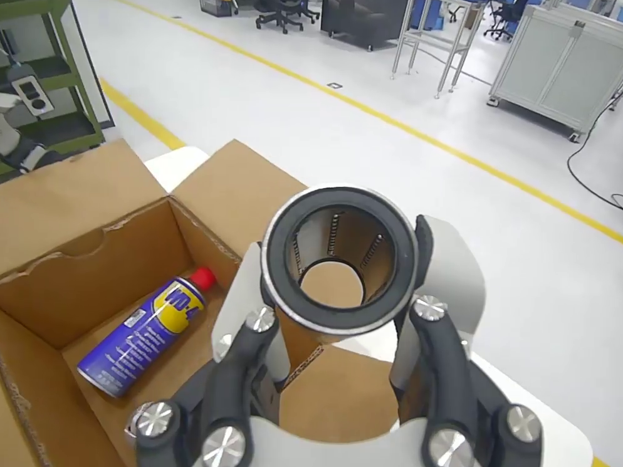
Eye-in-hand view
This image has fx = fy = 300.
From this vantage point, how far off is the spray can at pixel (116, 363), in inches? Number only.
13.4

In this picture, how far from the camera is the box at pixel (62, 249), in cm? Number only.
33.6

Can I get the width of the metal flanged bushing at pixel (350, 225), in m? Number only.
0.050

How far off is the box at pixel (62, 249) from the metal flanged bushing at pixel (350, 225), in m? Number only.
0.402

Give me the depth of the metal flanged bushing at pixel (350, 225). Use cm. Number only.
11.6

